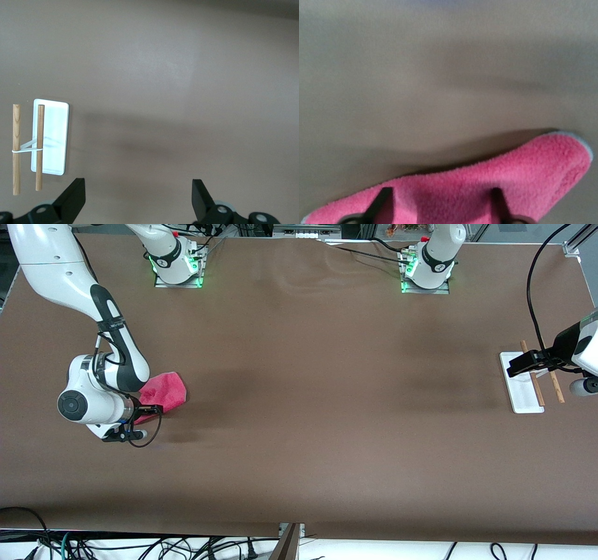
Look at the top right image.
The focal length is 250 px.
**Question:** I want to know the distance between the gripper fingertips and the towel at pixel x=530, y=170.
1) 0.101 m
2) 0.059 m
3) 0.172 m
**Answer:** 2

